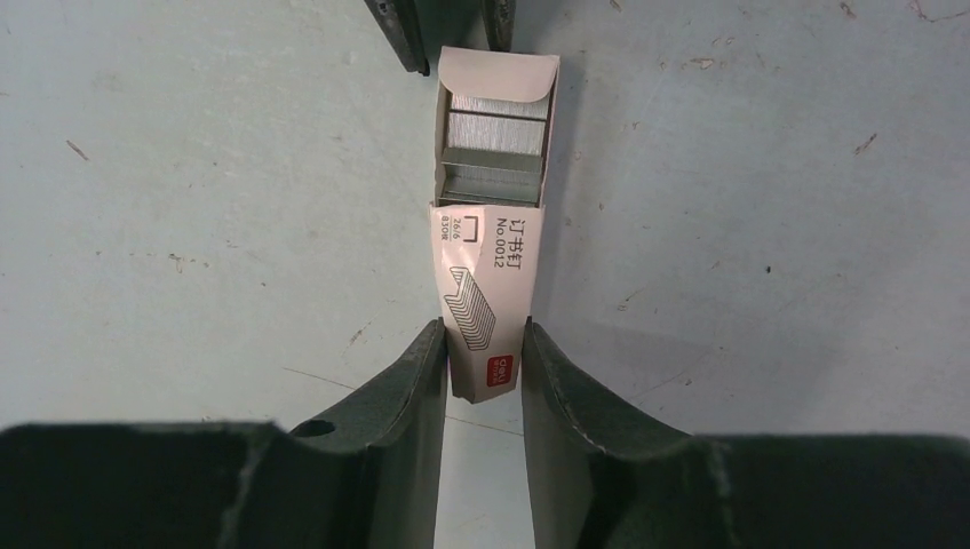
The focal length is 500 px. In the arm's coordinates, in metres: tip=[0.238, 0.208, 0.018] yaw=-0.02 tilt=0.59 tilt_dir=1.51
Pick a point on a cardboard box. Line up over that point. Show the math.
Cardboard box: pixel (497, 90)
Spot straight below the gripper: (483, 330)
Offset right in the image ~ 0.003 m
Offset up in the image ~ 0.068 m
Image right, in the arm's axes = (cos(yaw), sin(yaw)) = (cos(-0.02), sin(-0.02)) = (1.000, -0.020)
Image up, in the arm's axes = (-sin(yaw), cos(yaw)) = (0.020, 1.000)
Move = offset right * image right + offset up * image up = 0.003 * (1.000, -0.020) + 0.068 * (0.020, 1.000) = (0.004, 0.068) m
Goal = tip + move = (0.238, 0.208) + (0.004, 0.068) = (0.242, 0.276) m
Distance to move = sqrt(0.004**2 + 0.068**2) = 0.068 m
Already lined up (within 0.02 m)? 0.068 >= 0.02, so no
